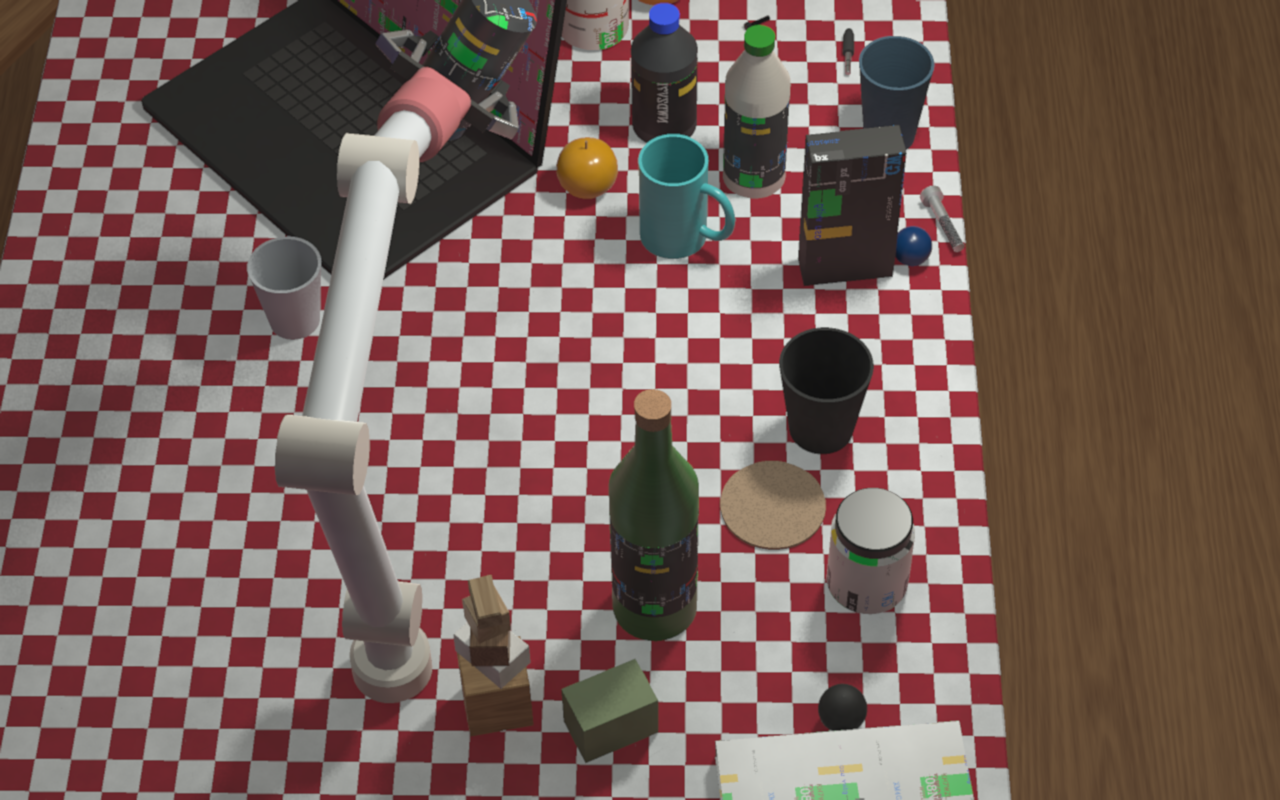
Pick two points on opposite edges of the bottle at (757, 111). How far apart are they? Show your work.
True span: about 6.3 cm
Edge pixels: (724, 110), (788, 112)
Span in pixels = sqrt((788 - 724)^2 + (112 - 110)^2) = 64 px
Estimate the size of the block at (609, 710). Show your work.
True span: about 7.9 cm
Edge pixels: (568, 728), (653, 692)
Span in pixels = sqrt((653 - 568)^2 + (728 - 692)^2) = 92 px
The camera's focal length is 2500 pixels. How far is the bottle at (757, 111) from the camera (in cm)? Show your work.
Distance = focal length * true span / span in pixels = 2500 * 6.3 / 64 = 246.1 cm
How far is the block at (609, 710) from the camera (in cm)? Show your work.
Distance = focal length * true span / span in pixels = 2500 * 7.9 / 92 = 214.7 cm
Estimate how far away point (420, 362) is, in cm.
240.7
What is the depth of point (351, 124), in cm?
257.9
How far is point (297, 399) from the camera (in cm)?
238.2
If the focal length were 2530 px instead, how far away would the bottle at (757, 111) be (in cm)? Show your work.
Distance = focal length * true span / span in pixels = 2530 * 6.3 / 64 = 249.0 cm
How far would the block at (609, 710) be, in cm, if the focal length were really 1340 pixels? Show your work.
Distance = focal length * true span / span in pixels = 1340 * 7.9 / 92 = 115.1 cm
